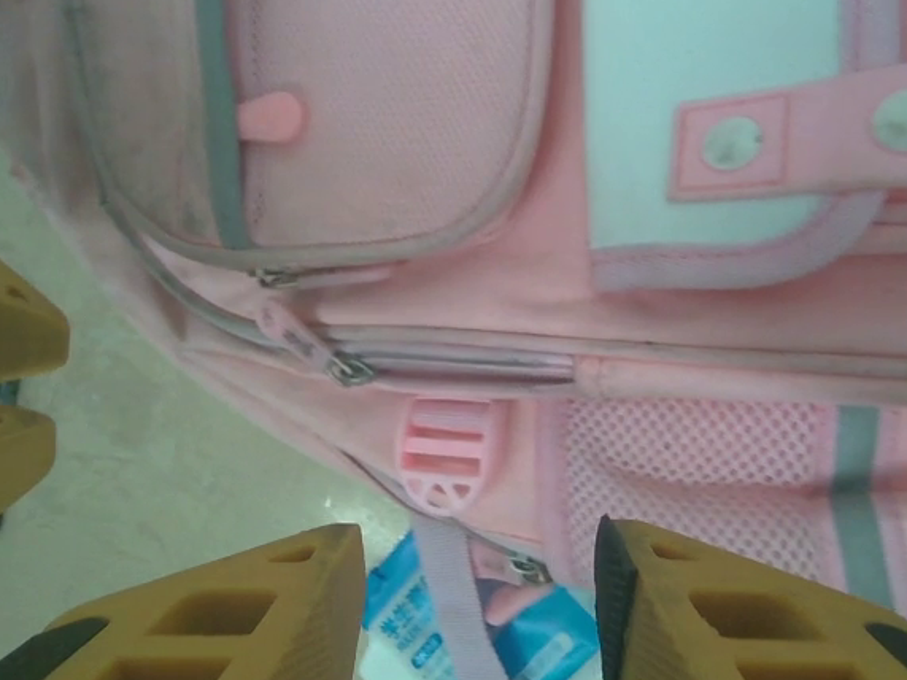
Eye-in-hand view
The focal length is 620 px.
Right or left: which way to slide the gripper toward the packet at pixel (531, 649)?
right
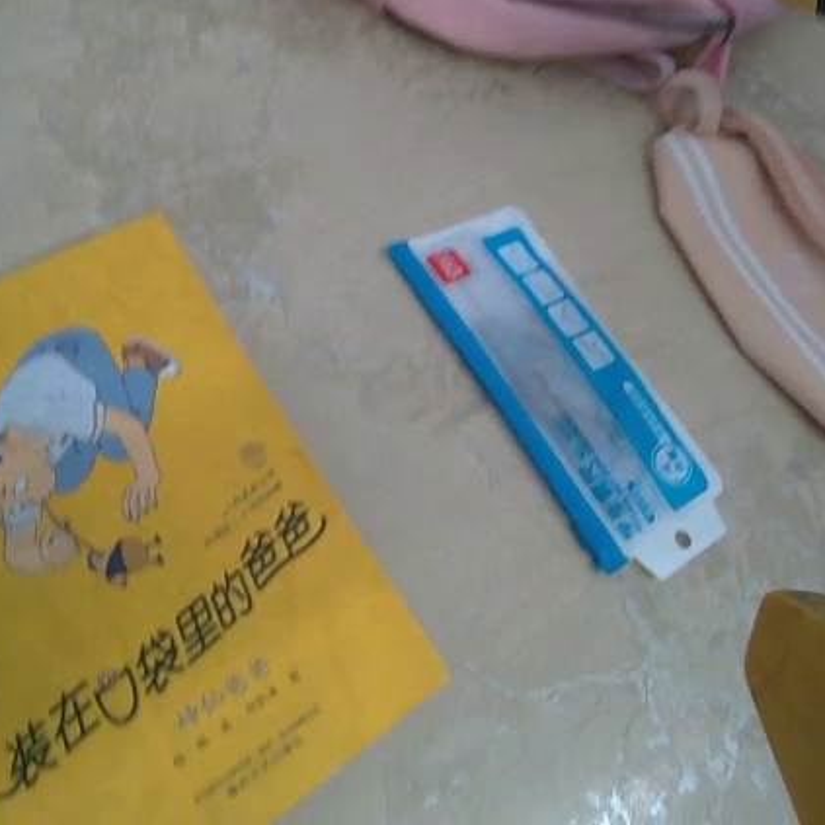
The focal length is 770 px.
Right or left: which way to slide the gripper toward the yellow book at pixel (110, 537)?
left
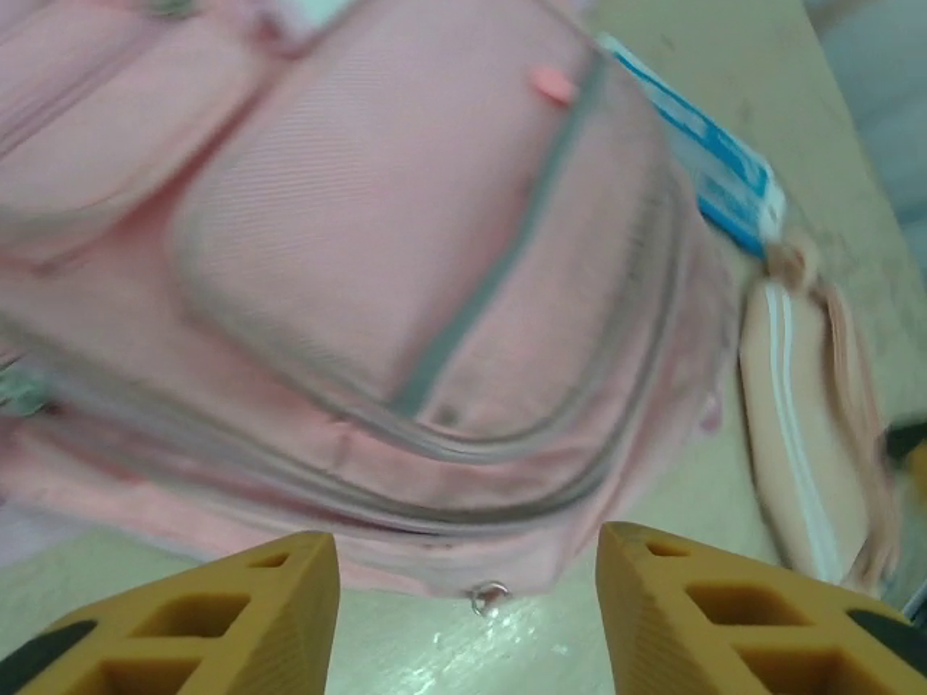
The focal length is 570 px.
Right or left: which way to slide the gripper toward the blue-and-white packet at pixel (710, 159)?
right
